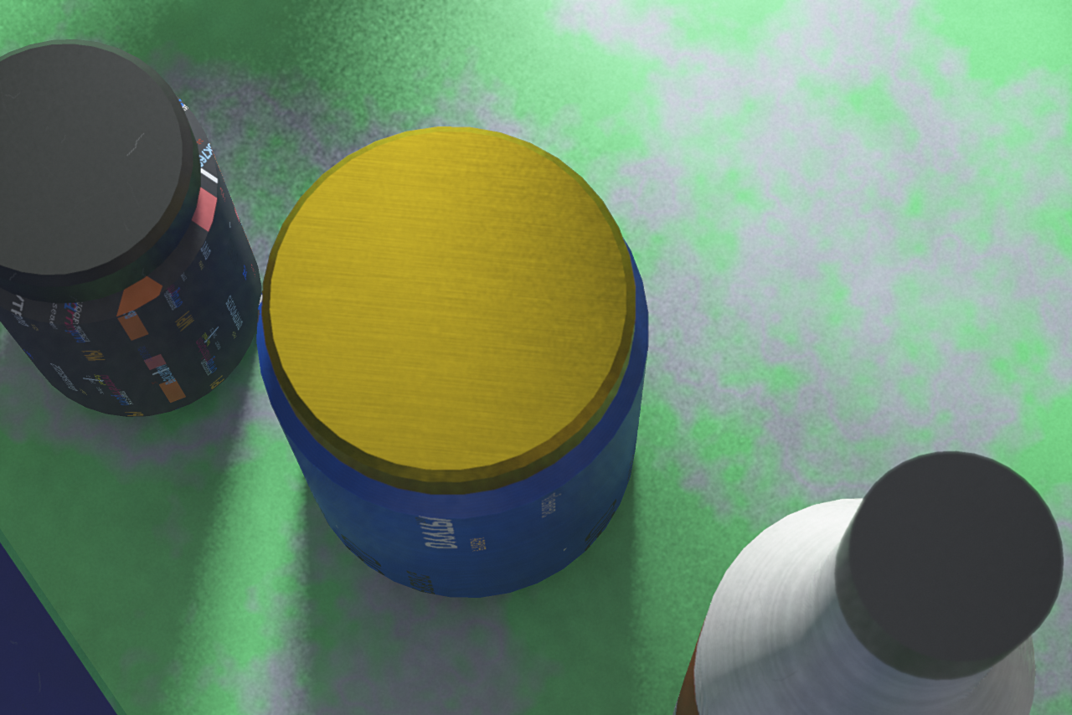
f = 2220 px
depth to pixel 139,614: 54.3 cm
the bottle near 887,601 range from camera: 30.9 cm
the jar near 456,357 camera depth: 44.4 cm
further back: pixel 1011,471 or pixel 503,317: Pixel 503,317
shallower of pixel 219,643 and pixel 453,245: Pixel 453,245
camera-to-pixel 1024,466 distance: 55.2 cm
